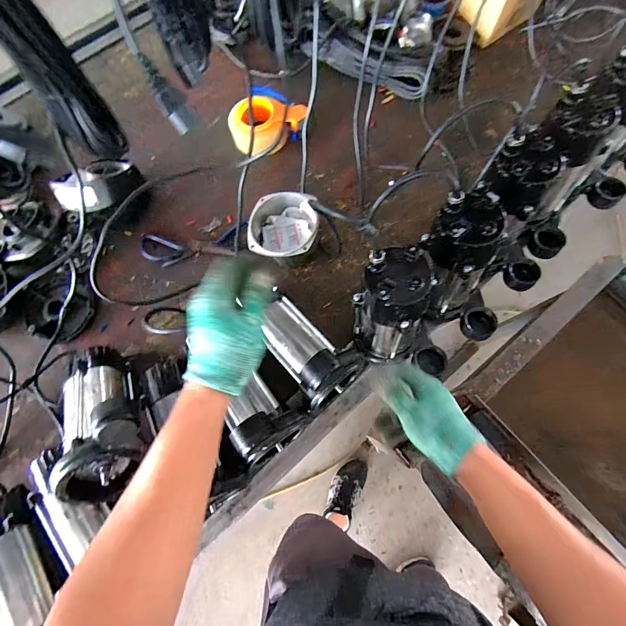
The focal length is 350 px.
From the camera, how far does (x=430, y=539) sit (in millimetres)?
1196

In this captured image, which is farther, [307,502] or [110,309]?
[307,502]

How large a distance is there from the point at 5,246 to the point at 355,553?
858mm

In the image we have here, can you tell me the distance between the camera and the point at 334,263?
693 mm

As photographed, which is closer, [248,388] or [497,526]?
[497,526]

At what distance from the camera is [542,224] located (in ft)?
2.110

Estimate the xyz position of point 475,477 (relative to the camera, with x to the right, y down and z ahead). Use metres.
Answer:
(0.168, 0.170, 0.359)

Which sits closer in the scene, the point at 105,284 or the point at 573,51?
the point at 105,284

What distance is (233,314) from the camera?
0.326 m

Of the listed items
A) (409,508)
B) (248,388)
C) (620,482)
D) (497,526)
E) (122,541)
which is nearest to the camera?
(122,541)

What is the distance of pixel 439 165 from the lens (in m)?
0.764

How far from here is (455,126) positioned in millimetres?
793

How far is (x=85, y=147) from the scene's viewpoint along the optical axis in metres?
0.396

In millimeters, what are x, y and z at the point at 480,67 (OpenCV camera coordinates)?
(411, -602, 853)

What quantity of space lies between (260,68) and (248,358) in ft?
2.821

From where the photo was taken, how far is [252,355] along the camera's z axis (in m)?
0.336

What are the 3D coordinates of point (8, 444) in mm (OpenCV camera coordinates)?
(-536, 232, 612)

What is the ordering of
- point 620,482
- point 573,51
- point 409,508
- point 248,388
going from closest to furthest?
point 248,388 → point 620,482 → point 573,51 → point 409,508

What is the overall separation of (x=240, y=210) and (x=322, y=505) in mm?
1037

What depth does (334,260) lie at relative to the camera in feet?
2.276

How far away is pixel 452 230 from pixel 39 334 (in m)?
0.766

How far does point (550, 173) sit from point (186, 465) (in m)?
0.563

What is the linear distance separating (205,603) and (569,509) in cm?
118.9
